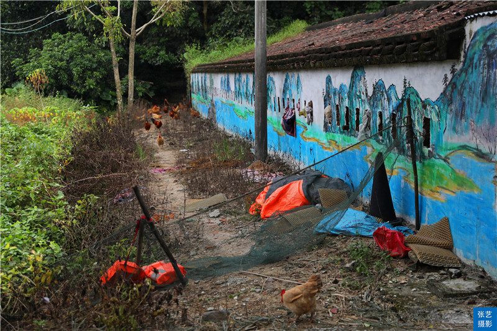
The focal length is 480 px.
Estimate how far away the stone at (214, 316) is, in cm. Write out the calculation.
Endpoints: (201, 317), (228, 315)
True span ≈ 22.6 cm
Apparent span = √((228 − 201)² + (317 − 315)²) = 27 px
Depth = focal length × true span ÷ apparent span = 480 × 22.6 ÷ 27 = 401.8 cm
